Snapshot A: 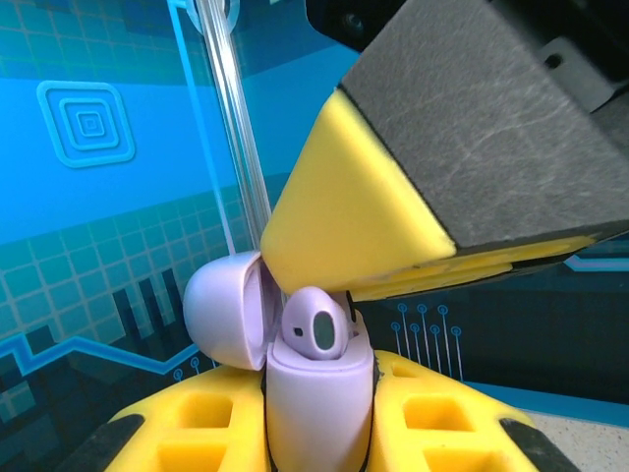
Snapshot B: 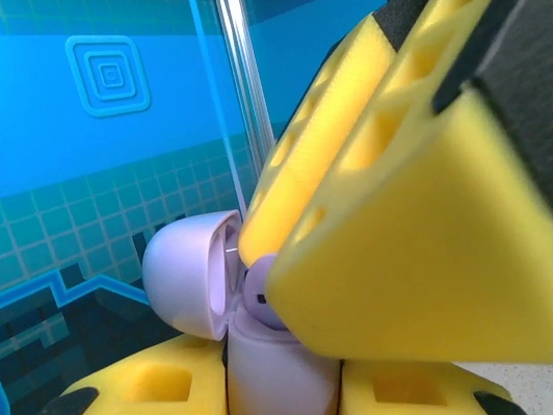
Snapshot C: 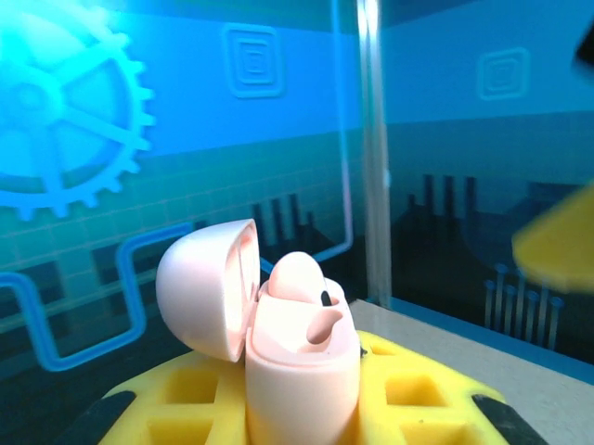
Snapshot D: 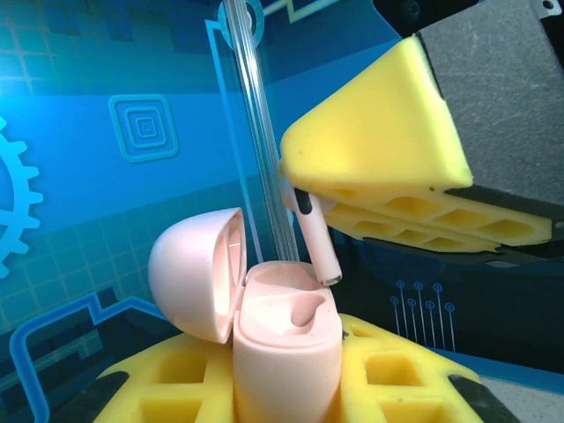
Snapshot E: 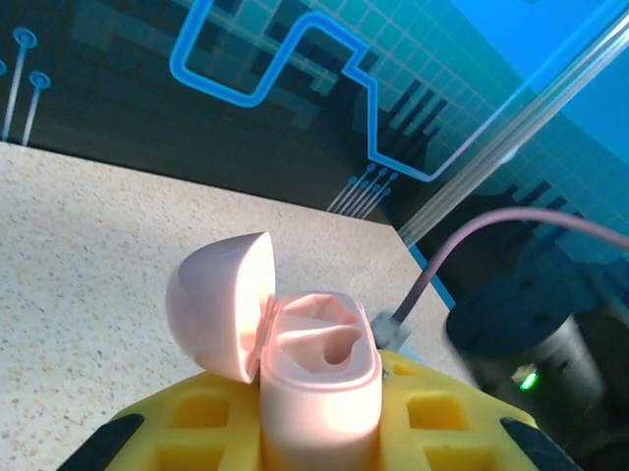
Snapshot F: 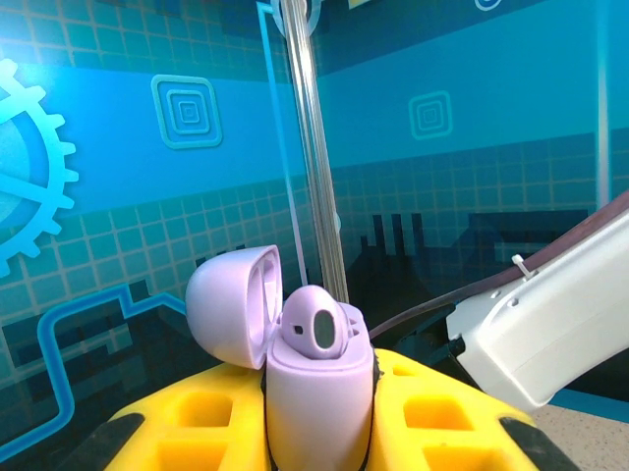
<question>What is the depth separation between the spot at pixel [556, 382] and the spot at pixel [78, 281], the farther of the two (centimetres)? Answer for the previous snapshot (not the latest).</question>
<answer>21.6 centimetres</answer>
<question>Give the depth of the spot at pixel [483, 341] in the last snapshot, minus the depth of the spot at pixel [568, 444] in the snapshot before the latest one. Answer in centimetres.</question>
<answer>4.5 centimetres</answer>
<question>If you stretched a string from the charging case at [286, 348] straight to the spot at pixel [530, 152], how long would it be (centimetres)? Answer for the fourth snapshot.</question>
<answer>5.8 centimetres</answer>
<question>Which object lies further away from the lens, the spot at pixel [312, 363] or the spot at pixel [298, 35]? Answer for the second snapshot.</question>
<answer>The spot at pixel [298, 35]</answer>
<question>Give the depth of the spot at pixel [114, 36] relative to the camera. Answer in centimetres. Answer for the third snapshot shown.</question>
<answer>46.7 centimetres</answer>
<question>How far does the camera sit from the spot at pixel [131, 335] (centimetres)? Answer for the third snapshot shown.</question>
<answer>53.1 centimetres</answer>
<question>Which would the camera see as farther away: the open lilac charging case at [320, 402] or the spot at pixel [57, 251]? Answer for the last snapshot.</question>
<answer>The spot at pixel [57, 251]</answer>
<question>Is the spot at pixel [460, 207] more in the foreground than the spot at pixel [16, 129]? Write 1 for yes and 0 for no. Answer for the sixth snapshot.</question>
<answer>0</answer>
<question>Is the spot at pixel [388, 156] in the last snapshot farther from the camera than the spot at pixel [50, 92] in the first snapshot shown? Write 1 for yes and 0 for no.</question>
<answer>1</answer>
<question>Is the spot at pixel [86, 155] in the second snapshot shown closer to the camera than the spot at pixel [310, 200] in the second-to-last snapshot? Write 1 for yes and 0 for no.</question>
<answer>1</answer>
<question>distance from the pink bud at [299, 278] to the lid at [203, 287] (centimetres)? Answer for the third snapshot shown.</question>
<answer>2.3 centimetres</answer>
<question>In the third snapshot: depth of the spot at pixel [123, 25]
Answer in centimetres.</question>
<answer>47.3 centimetres</answer>
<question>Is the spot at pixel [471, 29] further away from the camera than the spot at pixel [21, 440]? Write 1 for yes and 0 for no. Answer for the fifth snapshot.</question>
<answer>1</answer>
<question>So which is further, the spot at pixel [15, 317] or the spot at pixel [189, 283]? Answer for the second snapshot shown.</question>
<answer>The spot at pixel [15, 317]</answer>
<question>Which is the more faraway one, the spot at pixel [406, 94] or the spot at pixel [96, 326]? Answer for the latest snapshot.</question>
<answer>The spot at pixel [406, 94]</answer>
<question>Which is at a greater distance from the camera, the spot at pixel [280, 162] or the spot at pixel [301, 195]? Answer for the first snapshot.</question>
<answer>The spot at pixel [280, 162]</answer>
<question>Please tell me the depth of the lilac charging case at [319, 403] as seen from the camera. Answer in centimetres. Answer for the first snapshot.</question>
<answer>6.6 centimetres</answer>
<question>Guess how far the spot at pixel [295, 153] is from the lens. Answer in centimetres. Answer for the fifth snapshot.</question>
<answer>62.7 centimetres</answer>
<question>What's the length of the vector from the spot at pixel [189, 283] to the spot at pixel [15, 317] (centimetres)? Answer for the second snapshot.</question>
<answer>53.4 centimetres</answer>
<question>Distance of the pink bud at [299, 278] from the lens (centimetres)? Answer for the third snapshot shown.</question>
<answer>7.8 centimetres</answer>
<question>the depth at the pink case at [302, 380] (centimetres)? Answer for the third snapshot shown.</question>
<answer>5.6 centimetres</answer>
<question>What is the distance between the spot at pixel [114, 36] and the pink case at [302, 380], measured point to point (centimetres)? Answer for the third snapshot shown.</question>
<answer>54.6 centimetres</answer>
